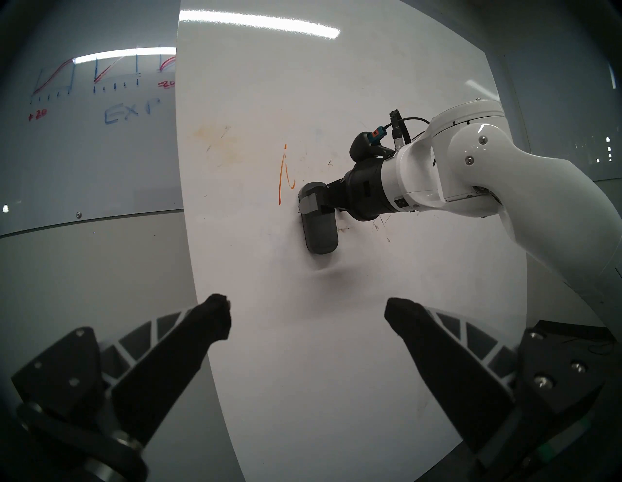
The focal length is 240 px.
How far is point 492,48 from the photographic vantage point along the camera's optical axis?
1.53 meters

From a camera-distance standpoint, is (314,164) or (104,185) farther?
(104,185)

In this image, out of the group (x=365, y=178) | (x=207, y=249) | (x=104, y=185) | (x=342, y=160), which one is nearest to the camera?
(x=365, y=178)

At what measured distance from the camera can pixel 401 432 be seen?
51.6 centimetres

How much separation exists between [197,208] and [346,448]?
0.56m

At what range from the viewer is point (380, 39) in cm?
52.2

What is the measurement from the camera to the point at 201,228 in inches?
13.51

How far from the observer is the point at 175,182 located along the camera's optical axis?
57.4cm

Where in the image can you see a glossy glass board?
(88,141)

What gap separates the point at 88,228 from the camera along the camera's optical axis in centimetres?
48.5

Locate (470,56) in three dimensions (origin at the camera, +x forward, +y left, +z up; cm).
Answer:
(73.0, -61.3, 69.7)

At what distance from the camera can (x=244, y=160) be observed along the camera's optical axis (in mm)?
376

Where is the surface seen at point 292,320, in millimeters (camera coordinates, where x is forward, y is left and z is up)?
(404, 28, -139)

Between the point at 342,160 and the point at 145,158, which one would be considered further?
the point at 145,158

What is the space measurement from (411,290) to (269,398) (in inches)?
14.81

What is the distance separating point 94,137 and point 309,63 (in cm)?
54.9

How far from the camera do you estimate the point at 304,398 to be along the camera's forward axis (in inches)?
15.97

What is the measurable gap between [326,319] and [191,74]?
1.575 feet
